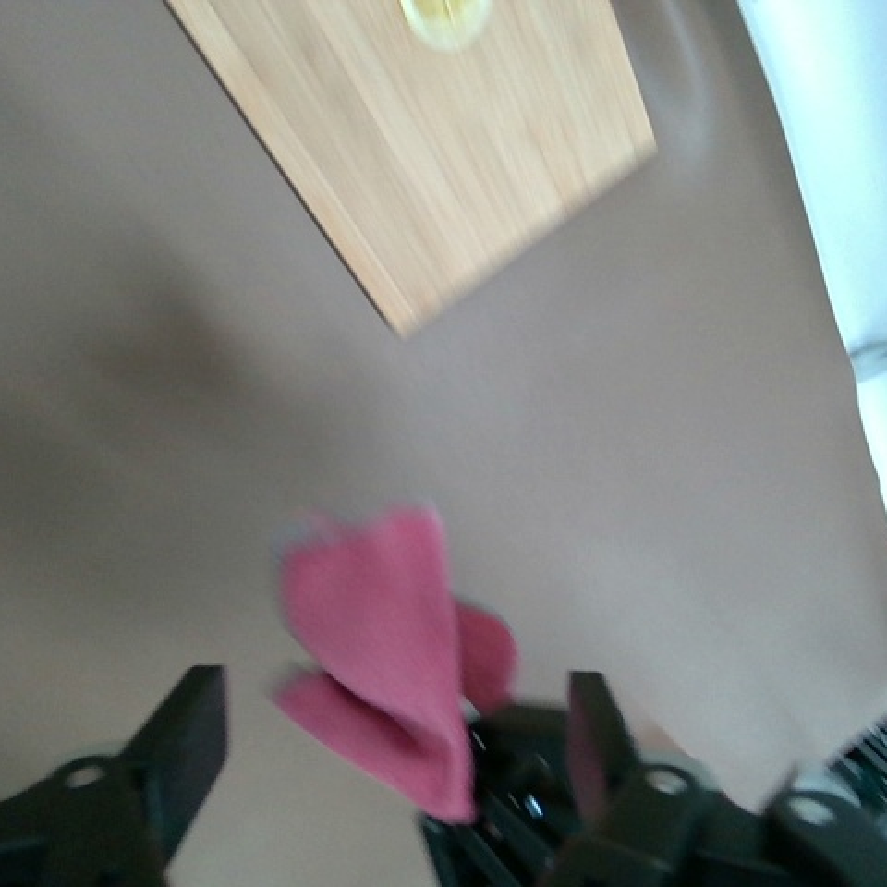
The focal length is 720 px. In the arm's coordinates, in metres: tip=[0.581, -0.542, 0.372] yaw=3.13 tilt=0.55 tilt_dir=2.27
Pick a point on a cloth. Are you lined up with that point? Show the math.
Cloth: pixel (383, 638)
Where the gripper would land: (335, 583)
Offset right in the picture ≈ 0.009 m
Offset up in the picture ≈ -0.011 m
Picture right, in the arm's axes = (cos(yaw), sin(yaw)) = (cos(3.13), sin(3.13)) = (-1.000, 0.012)
Picture up, in the arm's axes = (-sin(yaw), cos(yaw)) = (-0.012, -1.000)
Move = offset right × picture right + offset up × picture up = 0.009 × (-1.000, 0.012) + (-0.011) × (-0.012, -1.000) = (-0.009, 0.011) m
Goal = tip + move = (0.581, -0.542) + (-0.009, 0.011) = (0.572, -0.531) m
Length of the move = √((-0.009)² + 0.011²) = 0.014 m
Lined up (within 0.02 m)? 0.014 < 0.02, so yes
